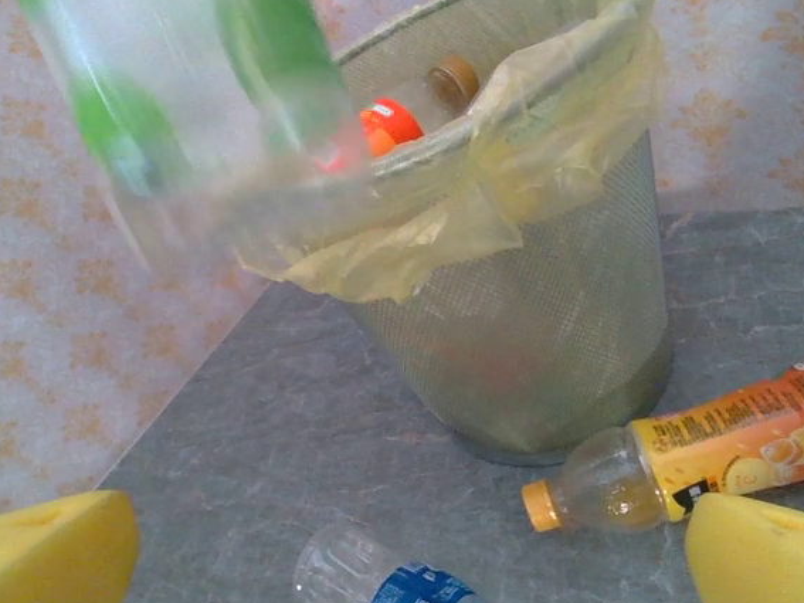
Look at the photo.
A person stands opposite the camera, facing it. Is 'reach left from the orange bottle at pixel (718, 464)' the right advice for getting the orange cap at pixel (542, 507)?
=> no
To get the bin at pixel (548, 329) out of the picture by the longest sideways route, do I slide it right or left?
=> left
Which side of the orange bottle at pixel (718, 464) do I put my fingers on to slide it farther from the gripper, left or right, in the camera view?
=> left
To slide the bin at pixel (548, 329) away from the centre of the photo, which side of it should I push, left or right?
=> left
In a selfie-style mirrored version of this photo, is the orange cap at pixel (542, 507) on the left side?
=> yes
